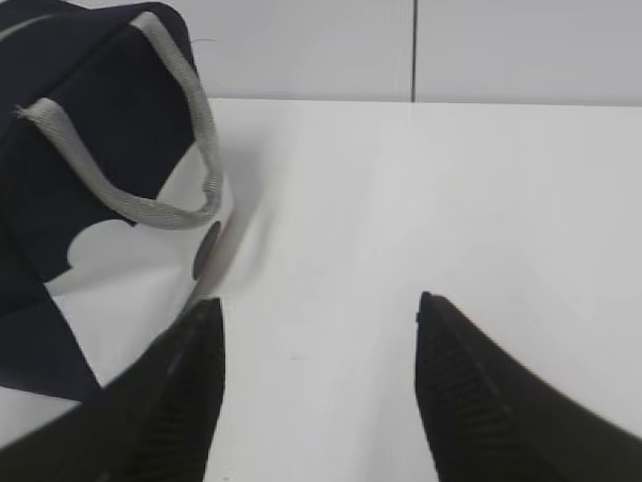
**Question:** Which is closer to where the photo was taken from, pixel <402, 445> or pixel <266, 229>?
**Answer:** Pixel <402, 445>.

**Question:** distance from pixel <371, 130> to pixel <301, 221>? Roughly is fine. Spell it out.
**Answer:** Fifteen centimetres.

**Question:** Tell me the distance from the viewpoint to pixel <301, 221>. Roughly is fine. Spell it out.
**Answer:** Forty-seven centimetres.

**Question:** Distance of pixel <349, 33> relative to pixel <112, 38>? Roughly is fine. Spell it out.
**Answer:** Thirty centimetres.

**Question:** From this vantage point, how far off is pixel <191, 422>? Roughly is fine. Spell it out.
**Answer:** Ten centimetres.

